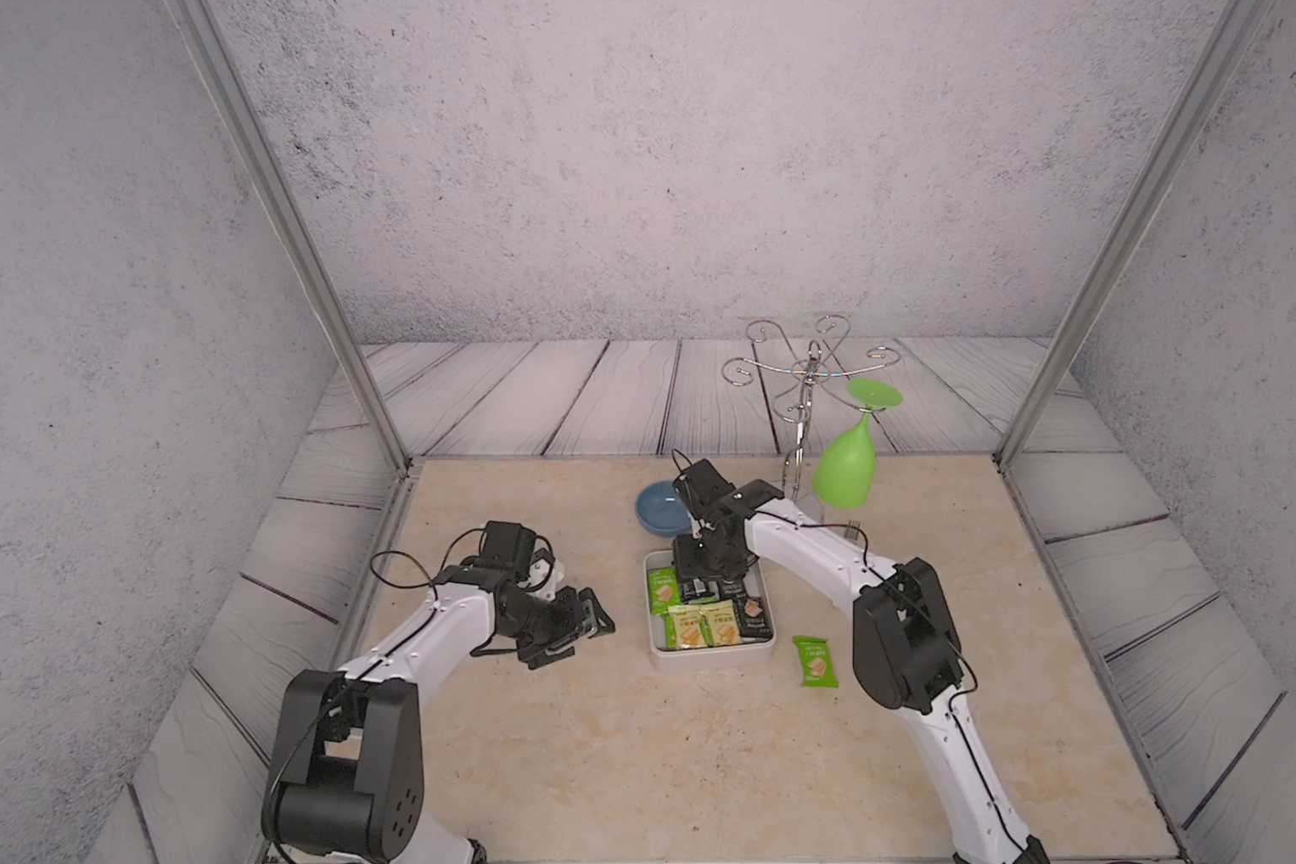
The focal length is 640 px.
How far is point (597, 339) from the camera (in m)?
1.081
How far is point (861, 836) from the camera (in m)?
0.805
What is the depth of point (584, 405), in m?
1.180
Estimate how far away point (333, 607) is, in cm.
104.7
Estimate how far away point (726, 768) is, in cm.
86.4
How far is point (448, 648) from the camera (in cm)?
56.9
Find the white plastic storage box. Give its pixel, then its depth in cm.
(759, 654), 95.5 cm
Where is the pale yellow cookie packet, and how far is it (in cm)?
(719, 620), 97.1 cm
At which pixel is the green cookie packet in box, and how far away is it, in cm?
(664, 586), 101.1 cm
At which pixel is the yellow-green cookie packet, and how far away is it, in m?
(690, 632), 0.959 m
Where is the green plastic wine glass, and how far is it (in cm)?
(845, 479), 90.5 cm
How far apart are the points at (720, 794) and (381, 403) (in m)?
0.879
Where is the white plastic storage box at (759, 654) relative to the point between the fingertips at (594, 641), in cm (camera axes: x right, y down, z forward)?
23.8, 3.3, 6.1
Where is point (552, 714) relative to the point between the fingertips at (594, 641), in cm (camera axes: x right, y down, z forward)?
-6.3, 10.9, 2.1
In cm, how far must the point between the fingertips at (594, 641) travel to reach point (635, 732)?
14.0
